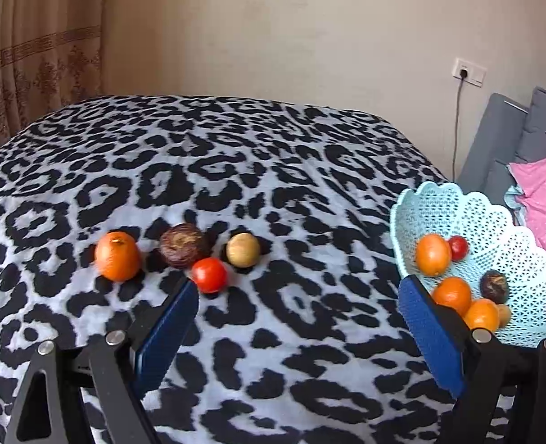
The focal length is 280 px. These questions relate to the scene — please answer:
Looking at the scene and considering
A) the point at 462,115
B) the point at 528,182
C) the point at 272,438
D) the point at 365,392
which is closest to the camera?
the point at 272,438

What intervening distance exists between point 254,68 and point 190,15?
0.330 m

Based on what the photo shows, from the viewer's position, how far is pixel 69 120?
1.225 feet

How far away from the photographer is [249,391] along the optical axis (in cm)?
15.5

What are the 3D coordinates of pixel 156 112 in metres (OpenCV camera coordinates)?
(-0.203, -0.182, 0.419)

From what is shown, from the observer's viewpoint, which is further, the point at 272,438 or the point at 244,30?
the point at 244,30

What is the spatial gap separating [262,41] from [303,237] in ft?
2.866

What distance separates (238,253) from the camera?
0.220 metres

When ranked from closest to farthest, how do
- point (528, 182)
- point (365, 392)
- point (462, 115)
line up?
point (365, 392) → point (528, 182) → point (462, 115)

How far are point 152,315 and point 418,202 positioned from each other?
27.2 centimetres

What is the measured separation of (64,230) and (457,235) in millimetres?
407

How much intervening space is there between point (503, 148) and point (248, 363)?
134.2cm

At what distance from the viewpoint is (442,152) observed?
3.573 ft

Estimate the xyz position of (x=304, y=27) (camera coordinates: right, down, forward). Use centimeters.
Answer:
(9.6, -68.2, 80.0)

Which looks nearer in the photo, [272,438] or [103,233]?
[272,438]

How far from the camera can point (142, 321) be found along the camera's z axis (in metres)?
0.078

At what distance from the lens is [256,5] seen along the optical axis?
75.0 cm

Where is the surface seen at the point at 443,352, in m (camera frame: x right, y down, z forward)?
(0.050, 0.041, 0.066)

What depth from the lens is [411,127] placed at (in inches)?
40.33

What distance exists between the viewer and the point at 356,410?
0.486 feet

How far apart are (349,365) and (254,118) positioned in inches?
15.70

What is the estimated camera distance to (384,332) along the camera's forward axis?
0.195m
